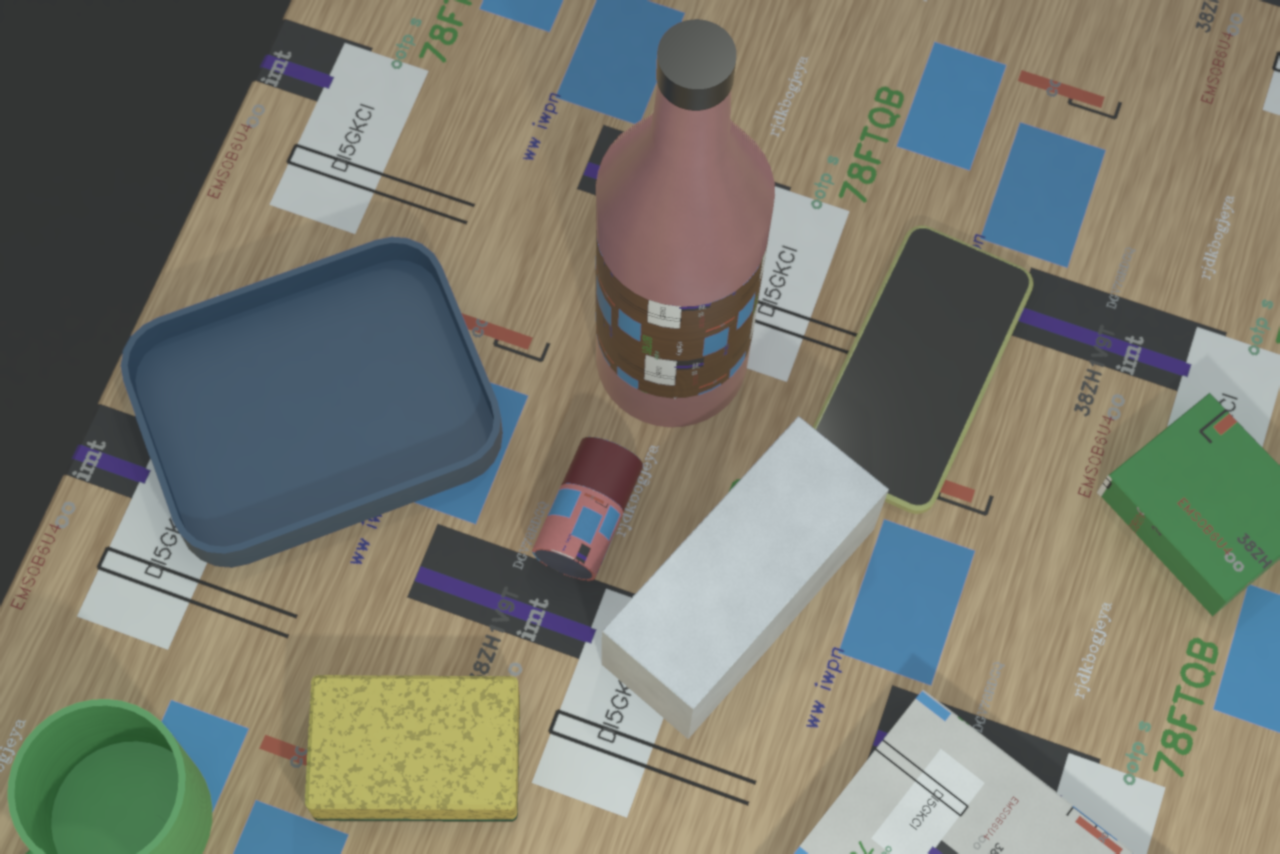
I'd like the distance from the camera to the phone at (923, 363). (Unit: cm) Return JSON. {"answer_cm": 113.5}
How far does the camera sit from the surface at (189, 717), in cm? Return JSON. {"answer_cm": 107.5}
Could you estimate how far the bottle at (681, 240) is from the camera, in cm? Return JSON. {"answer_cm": 94.3}
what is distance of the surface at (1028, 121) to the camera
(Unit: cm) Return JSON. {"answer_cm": 119.3}
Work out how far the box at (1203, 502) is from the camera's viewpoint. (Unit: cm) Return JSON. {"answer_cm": 109.2}
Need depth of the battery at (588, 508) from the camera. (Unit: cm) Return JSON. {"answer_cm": 108.0}
